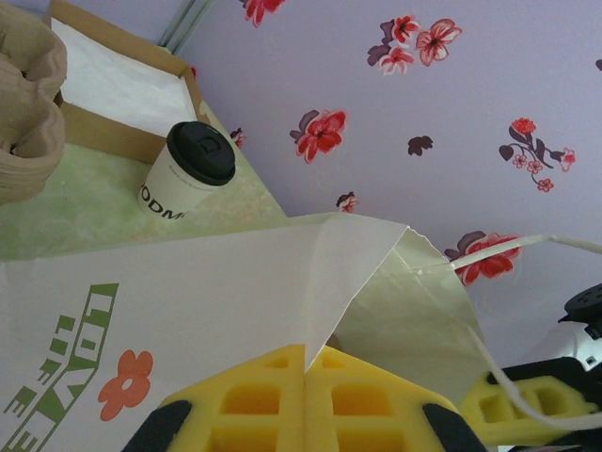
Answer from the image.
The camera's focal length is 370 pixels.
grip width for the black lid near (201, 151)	85 millimeters
